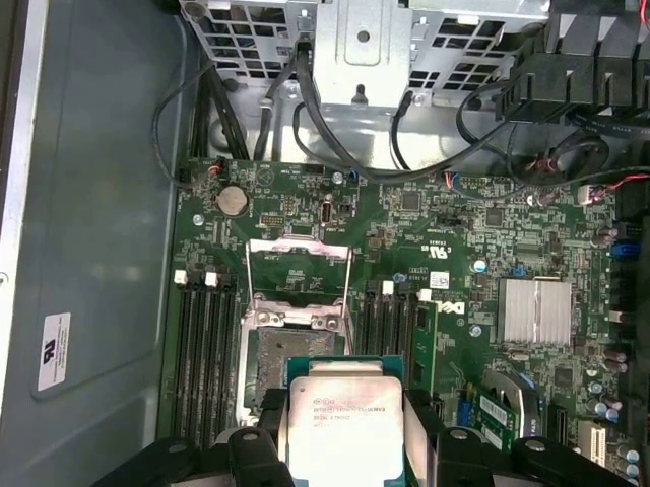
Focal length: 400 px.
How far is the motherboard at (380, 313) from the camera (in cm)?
27.3
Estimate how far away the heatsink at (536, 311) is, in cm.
25.8
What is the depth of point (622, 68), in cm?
20.8
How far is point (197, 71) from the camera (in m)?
0.272
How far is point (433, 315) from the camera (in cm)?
24.3
